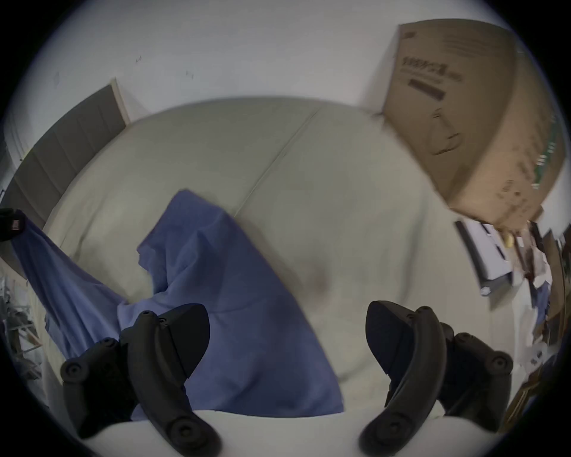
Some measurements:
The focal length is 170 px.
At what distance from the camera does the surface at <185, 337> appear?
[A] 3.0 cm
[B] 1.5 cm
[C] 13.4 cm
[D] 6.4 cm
D
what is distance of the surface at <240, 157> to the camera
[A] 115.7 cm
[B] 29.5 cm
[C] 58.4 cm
B
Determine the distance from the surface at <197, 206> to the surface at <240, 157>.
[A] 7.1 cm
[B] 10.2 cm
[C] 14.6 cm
C
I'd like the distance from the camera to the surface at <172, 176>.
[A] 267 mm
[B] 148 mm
A
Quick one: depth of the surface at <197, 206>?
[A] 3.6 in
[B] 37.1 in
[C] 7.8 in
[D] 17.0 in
C
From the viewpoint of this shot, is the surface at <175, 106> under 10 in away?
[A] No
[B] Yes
A
